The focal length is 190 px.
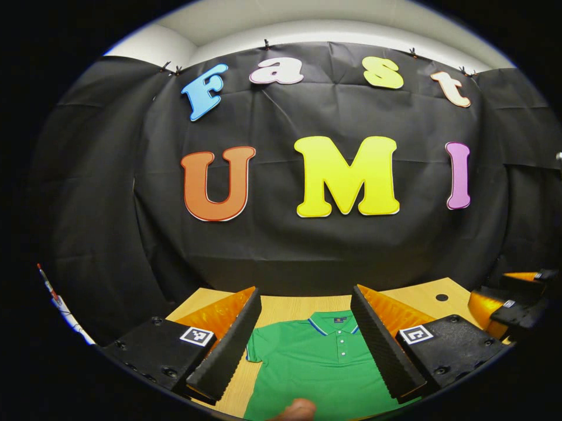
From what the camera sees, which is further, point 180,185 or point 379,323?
point 180,185

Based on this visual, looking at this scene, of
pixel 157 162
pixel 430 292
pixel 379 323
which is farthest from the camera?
pixel 157 162

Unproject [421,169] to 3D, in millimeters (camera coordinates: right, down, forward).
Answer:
(485, -171, 506)

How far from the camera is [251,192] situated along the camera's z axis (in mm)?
609

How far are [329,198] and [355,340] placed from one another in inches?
18.59

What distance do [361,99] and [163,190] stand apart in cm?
85.2

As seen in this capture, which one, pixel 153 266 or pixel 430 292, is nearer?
pixel 430 292

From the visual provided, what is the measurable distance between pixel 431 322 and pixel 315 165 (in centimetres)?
56.4

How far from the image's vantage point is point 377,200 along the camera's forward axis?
0.534m

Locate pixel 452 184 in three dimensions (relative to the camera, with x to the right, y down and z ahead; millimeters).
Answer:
(617, -116, 462)

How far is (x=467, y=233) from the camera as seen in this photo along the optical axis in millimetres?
453

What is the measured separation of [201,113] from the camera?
2.103 feet

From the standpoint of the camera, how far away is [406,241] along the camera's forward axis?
0.519 meters

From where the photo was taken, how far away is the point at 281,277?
0.603 meters

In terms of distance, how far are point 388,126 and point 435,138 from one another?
20.3 centimetres

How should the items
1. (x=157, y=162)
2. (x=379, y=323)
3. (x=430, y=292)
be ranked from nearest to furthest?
(x=379, y=323) → (x=430, y=292) → (x=157, y=162)

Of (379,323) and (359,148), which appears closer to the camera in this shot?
(379,323)

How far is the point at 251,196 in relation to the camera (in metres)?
0.609

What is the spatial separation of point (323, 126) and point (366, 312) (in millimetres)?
622

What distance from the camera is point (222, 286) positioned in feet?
2.128

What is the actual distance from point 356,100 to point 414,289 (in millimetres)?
830

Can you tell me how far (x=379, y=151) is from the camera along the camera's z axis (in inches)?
20.98

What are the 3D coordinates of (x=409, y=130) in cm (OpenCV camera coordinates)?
(46.0, -34.6, 51.3)
